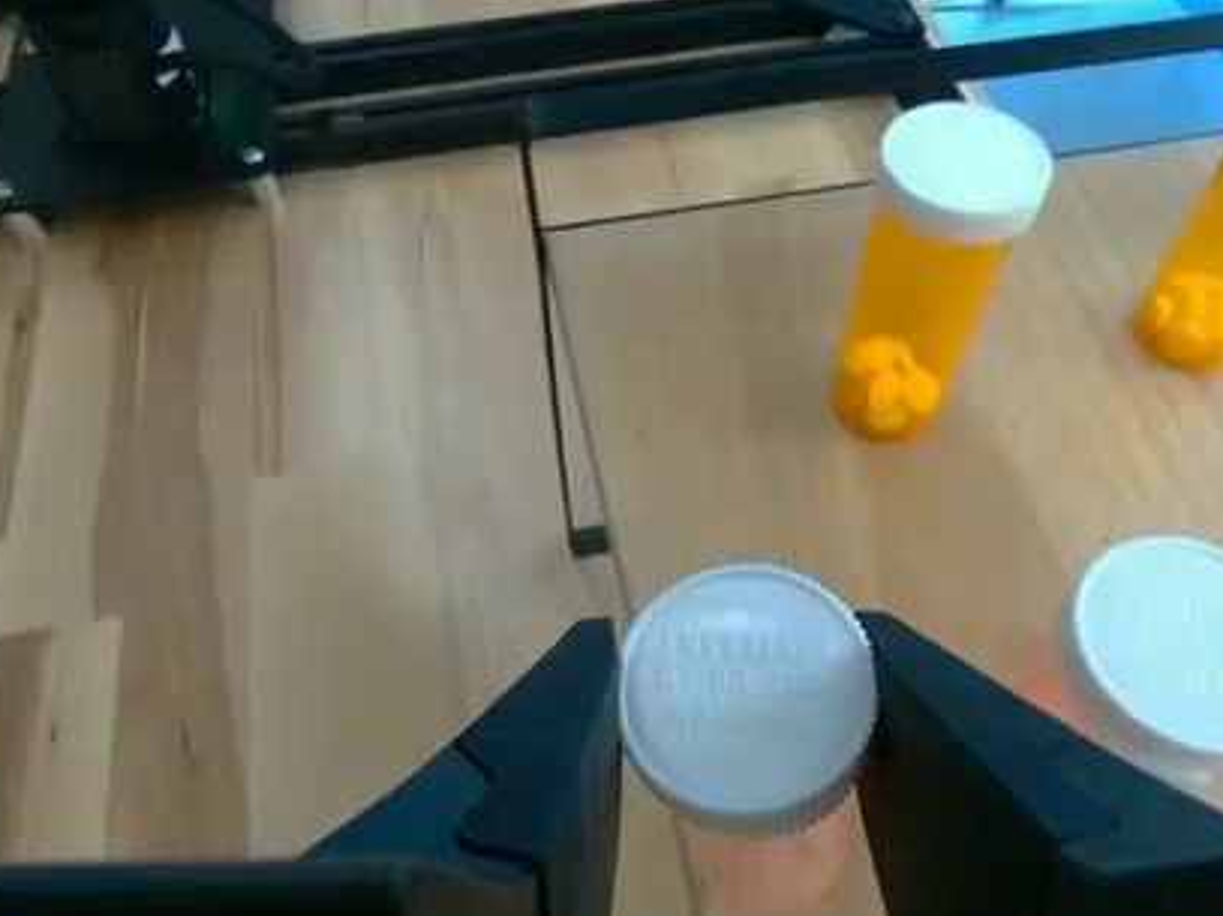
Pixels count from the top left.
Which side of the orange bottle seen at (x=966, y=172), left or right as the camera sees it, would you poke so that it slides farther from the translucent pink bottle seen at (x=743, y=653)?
left

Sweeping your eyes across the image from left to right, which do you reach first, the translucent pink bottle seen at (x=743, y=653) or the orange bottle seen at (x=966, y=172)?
the translucent pink bottle

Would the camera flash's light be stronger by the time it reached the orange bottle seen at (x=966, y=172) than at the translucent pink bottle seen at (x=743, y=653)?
no

